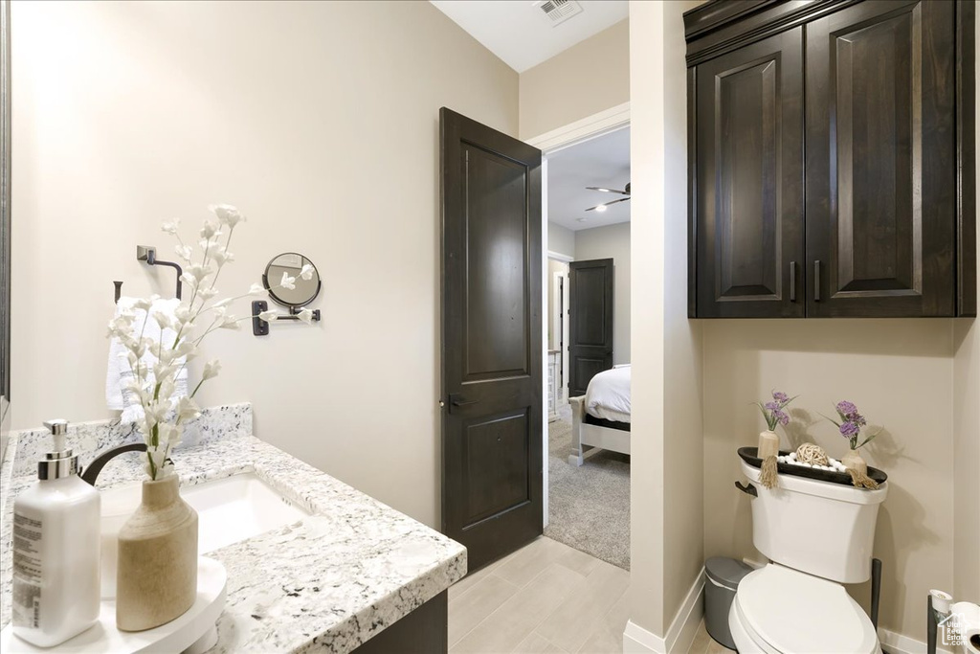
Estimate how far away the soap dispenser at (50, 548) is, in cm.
44.1
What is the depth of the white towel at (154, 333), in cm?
120.8
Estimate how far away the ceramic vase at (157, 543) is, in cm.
48.3
